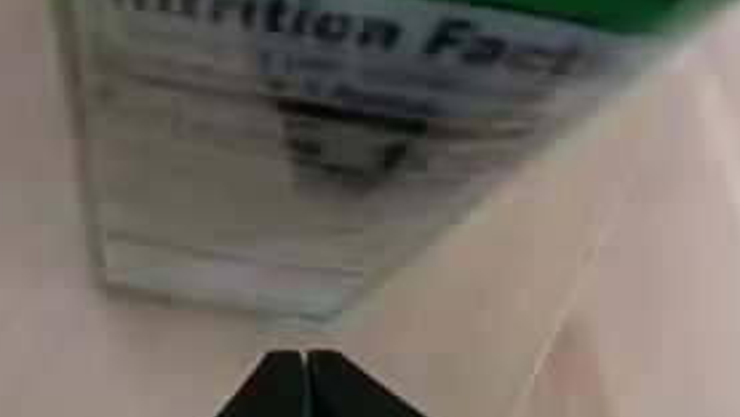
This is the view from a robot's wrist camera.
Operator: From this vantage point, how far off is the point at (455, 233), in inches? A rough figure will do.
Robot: Roughly 7 in.
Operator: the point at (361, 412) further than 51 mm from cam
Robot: yes
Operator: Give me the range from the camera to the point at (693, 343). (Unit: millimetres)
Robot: Estimated at 221 mm.
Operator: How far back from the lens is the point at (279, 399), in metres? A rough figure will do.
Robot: About 0.09 m from the camera.
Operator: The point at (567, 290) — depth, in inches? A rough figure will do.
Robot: 7 in.
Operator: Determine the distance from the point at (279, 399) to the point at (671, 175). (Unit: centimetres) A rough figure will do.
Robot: Straight line: 17 cm.
